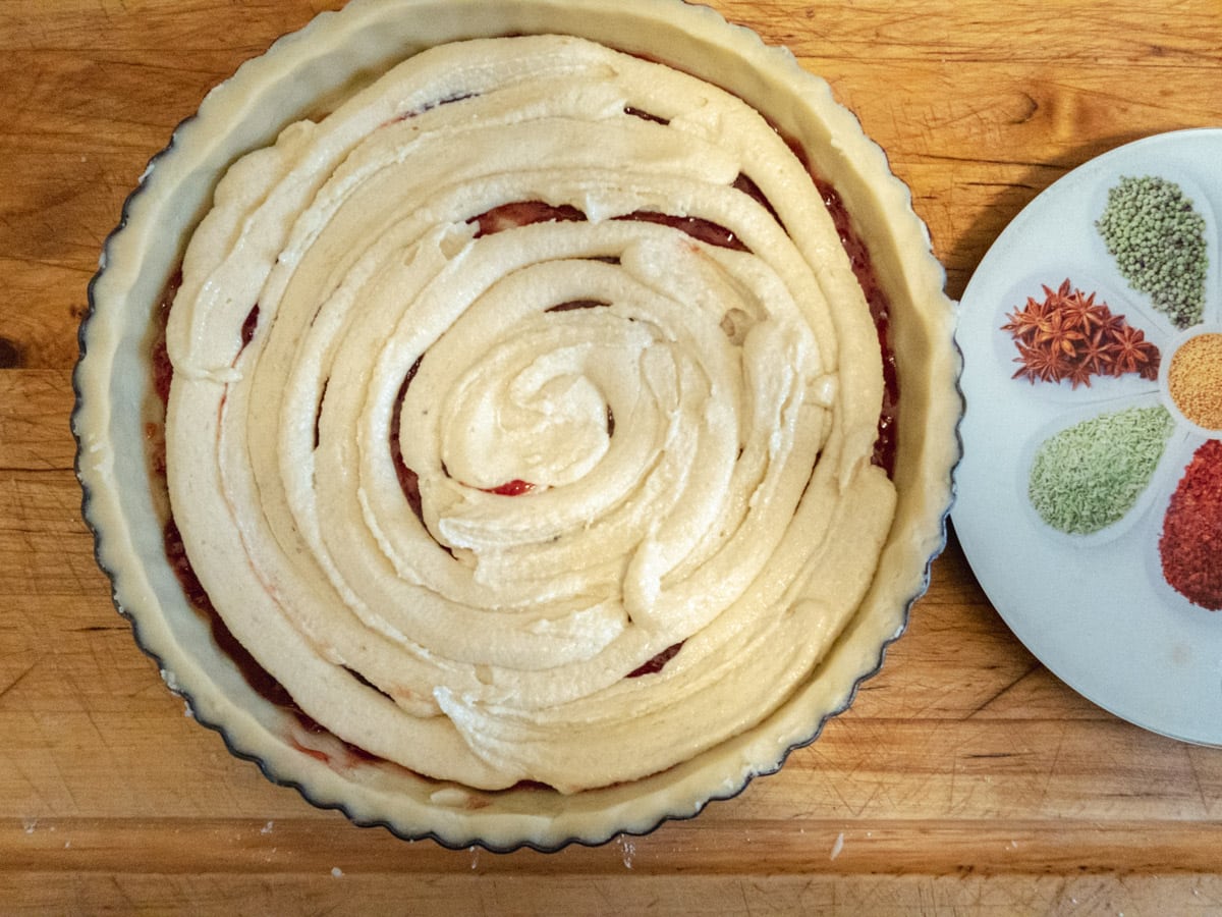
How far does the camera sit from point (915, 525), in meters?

0.397 meters.

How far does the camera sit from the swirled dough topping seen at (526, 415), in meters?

0.431 meters.

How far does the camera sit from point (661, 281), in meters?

0.423 meters.

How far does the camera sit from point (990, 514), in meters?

0.446 meters.

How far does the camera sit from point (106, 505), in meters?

0.406 meters.

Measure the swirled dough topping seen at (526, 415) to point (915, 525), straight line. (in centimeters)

12.8 centimeters.

